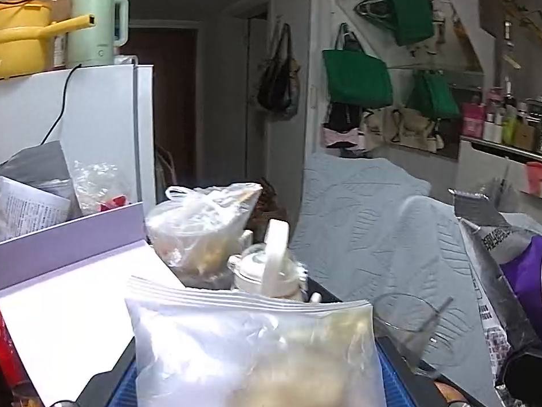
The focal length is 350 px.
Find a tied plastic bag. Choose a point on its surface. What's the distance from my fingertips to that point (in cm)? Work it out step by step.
Where the fingertips would meet: at (257, 337), depth ≈ 13.1 cm
Tied plastic bag: at (202, 224), depth ≈ 47.9 cm
Ahead = object depth - fingertip depth = 47.9 - 13.1 = 34.8 cm
Right of the fingertips ≈ -7.5 cm
Down from the fingertips ≈ -6.3 cm
Distance = √(ahead² + right² + down²) = √(34.8² + (-7.5)² + (-6.3)²) = 36.2 cm
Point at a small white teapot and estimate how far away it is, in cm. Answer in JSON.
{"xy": [267, 268], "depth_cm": 38.1}
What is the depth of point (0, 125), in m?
0.712
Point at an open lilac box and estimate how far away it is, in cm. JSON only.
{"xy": [70, 312], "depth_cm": 34.8}
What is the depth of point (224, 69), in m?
3.207
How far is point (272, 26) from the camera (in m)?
2.174
